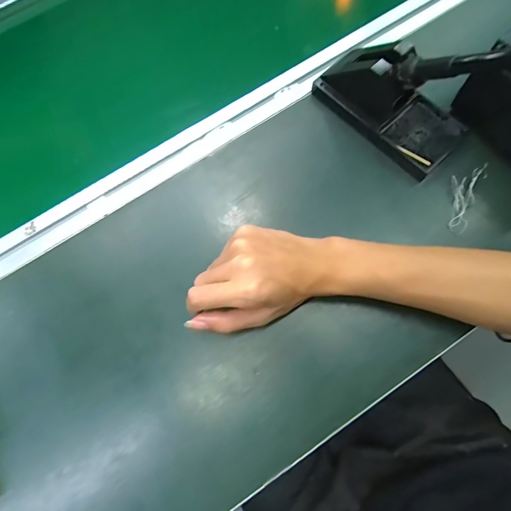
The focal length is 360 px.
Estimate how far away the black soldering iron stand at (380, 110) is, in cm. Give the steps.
Edges: (346, 54), (455, 147)
Real size ≈ 14.8 cm
Size in pixels = sqrt((455 - 346)^2 + (147 - 54)^2) = 143 px
Depth = focal length * real size / size in pixels = 360 * 14.8 / 143 = 37.3 cm
